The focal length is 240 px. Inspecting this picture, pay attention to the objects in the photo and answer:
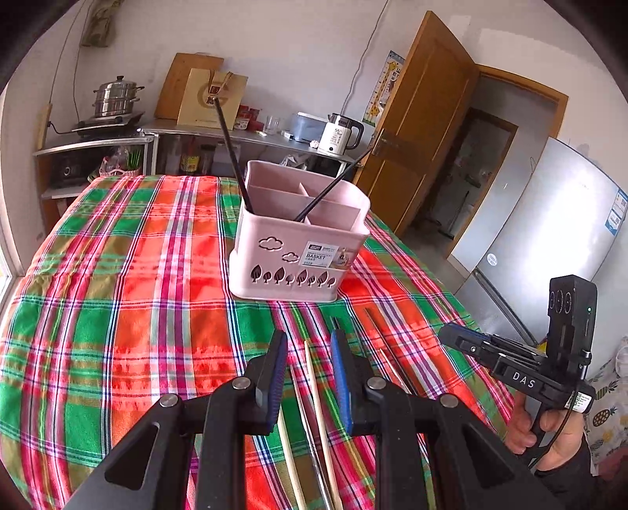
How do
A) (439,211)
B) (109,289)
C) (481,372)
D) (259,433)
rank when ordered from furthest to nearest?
(439,211) > (481,372) > (109,289) > (259,433)

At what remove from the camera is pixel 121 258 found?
9.76 inches

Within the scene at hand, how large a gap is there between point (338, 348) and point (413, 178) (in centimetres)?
183.2

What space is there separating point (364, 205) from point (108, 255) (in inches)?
13.83

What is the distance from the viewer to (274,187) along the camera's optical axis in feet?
0.972

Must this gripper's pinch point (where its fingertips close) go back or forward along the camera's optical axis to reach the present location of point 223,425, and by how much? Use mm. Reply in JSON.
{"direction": "back", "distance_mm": 74}

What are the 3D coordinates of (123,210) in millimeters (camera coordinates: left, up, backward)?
(336, 114, -323)

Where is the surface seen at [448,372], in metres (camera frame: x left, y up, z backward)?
(-0.201, -0.143, -0.293)

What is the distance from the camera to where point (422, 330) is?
0.346m

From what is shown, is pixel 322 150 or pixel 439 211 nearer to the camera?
pixel 322 150

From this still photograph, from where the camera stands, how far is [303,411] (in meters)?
0.200

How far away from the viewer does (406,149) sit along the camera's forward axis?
53.40 inches

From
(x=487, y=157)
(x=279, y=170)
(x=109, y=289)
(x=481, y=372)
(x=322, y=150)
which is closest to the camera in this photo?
(x=109, y=289)

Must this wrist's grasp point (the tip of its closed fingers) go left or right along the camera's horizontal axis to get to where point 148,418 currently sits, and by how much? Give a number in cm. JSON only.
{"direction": "left", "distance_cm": 5.1}

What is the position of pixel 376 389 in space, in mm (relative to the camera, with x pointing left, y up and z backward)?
(-23, -40, -74)

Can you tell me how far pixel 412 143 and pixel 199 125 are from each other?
1315mm

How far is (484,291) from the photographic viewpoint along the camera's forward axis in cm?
88.5

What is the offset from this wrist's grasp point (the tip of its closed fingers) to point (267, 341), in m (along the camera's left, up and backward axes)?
(0.047, -0.037, -0.119)

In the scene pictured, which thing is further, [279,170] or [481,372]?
[481,372]

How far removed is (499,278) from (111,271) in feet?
4.050

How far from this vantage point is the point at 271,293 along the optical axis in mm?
295

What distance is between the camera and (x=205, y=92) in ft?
2.825

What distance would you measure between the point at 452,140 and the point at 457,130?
0.346ft

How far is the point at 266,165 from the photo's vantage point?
277mm

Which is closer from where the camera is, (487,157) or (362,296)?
(362,296)

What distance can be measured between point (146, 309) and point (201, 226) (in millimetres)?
185

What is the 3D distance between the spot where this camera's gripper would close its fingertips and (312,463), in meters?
0.132
